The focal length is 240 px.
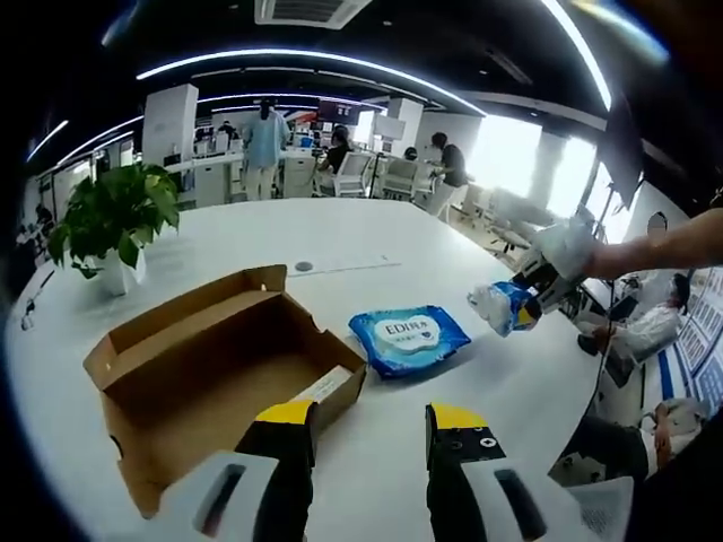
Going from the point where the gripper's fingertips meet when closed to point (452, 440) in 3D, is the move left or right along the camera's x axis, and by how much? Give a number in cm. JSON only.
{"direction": "right", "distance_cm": 3.2}

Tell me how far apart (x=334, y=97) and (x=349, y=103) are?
345.3 centimetres

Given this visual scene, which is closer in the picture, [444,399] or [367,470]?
[367,470]

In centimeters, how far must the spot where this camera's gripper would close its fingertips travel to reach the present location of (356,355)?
12.4

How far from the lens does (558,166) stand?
9.093 ft

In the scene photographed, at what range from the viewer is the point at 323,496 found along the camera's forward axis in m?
0.18

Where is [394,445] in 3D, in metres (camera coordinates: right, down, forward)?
(0.027, 0.186, 0.250)

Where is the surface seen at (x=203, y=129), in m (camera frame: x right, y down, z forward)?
(-4.213, -4.109, 3.711)

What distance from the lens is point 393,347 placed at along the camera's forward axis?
0.34 meters

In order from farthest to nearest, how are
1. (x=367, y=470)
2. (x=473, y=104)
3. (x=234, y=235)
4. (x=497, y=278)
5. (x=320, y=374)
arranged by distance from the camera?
1. (x=473, y=104)
2. (x=497, y=278)
3. (x=234, y=235)
4. (x=320, y=374)
5. (x=367, y=470)

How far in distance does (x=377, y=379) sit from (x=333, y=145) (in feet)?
9.05

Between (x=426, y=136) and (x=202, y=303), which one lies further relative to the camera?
(x=426, y=136)

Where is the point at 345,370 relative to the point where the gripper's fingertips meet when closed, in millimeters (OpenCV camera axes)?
(-28, 36, 131)

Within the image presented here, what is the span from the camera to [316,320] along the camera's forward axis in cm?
40.3

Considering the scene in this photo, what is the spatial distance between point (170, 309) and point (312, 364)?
0.26 meters

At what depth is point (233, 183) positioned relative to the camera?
2.71 metres

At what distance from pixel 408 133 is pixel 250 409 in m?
5.96

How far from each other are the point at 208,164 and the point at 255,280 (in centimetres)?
283.0

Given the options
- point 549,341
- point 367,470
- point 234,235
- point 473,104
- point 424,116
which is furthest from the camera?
point 424,116

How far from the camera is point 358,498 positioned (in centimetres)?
18.8

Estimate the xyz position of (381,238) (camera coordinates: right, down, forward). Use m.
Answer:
(0.026, -0.171, 0.727)

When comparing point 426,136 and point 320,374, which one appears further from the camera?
point 426,136

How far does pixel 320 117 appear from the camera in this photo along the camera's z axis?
7.623 feet

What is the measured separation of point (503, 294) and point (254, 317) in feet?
1.15

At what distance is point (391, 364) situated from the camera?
31.2cm

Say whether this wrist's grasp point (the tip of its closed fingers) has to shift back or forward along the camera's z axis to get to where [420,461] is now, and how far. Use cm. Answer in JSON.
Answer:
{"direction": "forward", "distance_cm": 11.0}

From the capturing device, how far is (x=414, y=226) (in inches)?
34.89
